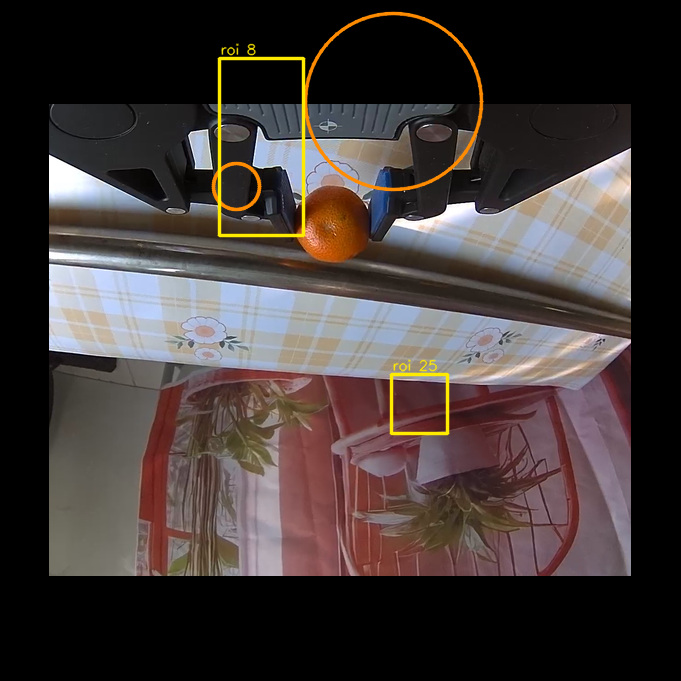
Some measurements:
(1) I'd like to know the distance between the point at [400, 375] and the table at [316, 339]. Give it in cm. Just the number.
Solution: 12.1
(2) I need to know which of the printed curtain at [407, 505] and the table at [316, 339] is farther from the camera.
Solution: printed curtain
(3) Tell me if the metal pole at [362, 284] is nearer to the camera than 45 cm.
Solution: yes
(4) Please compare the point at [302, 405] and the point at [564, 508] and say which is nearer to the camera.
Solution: point at [564, 508]
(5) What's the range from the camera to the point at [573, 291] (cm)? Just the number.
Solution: 28.6
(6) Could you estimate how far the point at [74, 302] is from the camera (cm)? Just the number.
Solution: 23.0
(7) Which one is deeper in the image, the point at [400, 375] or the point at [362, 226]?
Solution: point at [400, 375]
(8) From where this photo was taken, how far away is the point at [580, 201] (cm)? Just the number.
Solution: 20.4
